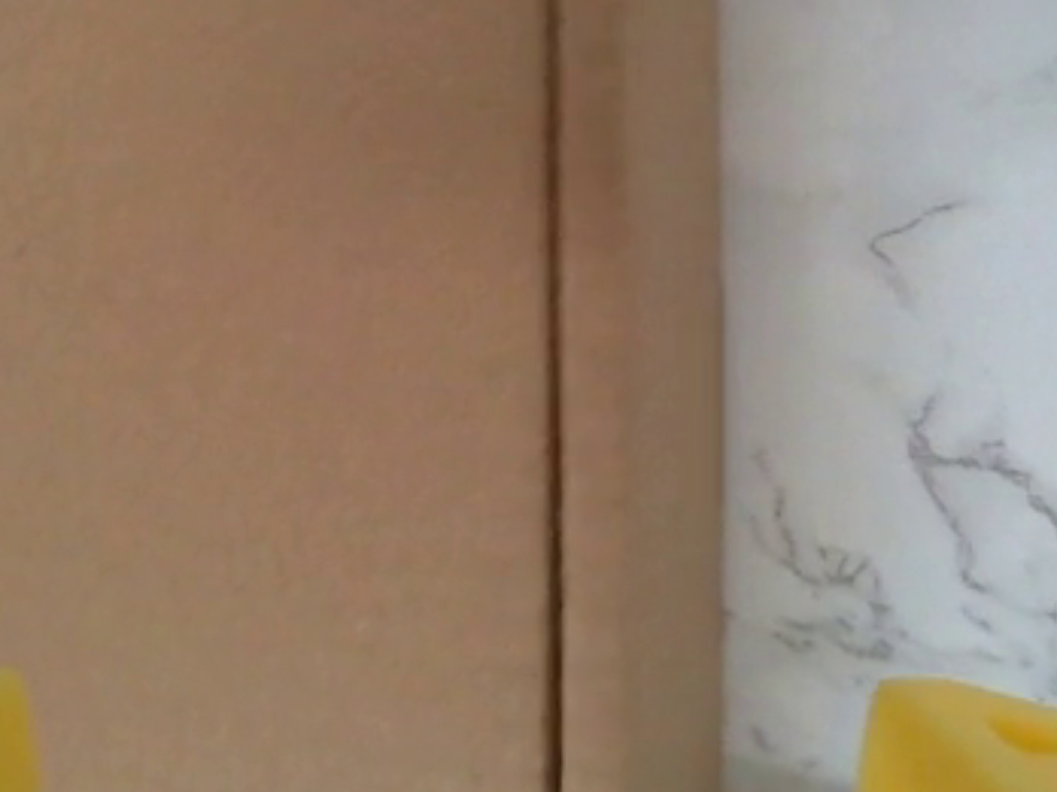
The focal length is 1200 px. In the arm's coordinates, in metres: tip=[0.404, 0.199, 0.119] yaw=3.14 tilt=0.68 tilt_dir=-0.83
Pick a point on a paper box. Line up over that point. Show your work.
Paper box: pixel (77, 414)
Where the gripper would land: (776, 534)
Error right in the image ≈ -0.095 m
Error up in the image ≈ 0.018 m
Image right, in the arm's axes = (cos(yaw), sin(yaw)) = (cos(3.14), sin(3.14)) = (-1.000, 0.002)
Image up, in the arm's axes = (-sin(yaw), cos(yaw)) = (-0.002, -1.000)
Move = error right × image right + error up × image up = -0.095 × (-1.000, 0.002) + 0.018 × (-0.002, -1.000) = (0.095, -0.018) m
New position = tip + move = (0.404, 0.199) + (0.095, -0.018) = (0.499, 0.181) m
Distance to move = √(0.095² + (-0.018)²) = 0.097 m
Lined up before the move (within 0.02 m)? 0.097 ≥ 0.02, so no
